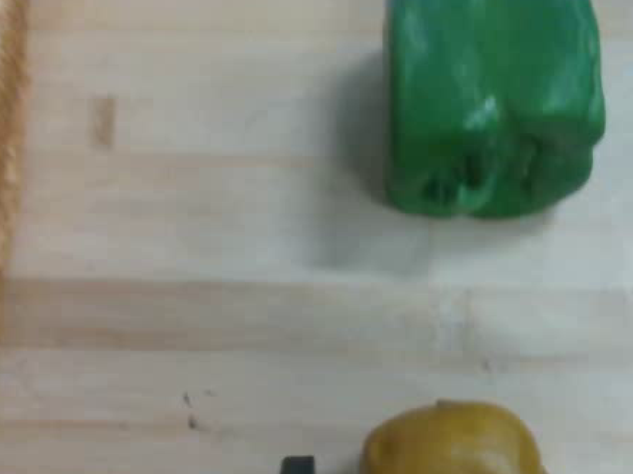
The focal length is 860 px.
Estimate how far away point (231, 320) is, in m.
0.284
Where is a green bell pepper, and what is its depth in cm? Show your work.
Pixel: (494, 63)
Edge pixels: (390, 100), (603, 100)
Size in the image = 603 - 390 = 213 px
True size: about 5.9 cm
Depth = focal length * true size / size in the image = 860 * 5.9 / 213 = 23.8 cm
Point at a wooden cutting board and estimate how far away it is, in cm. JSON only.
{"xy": [224, 307], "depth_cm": 28.6}
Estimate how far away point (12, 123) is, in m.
0.242
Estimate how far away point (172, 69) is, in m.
0.313
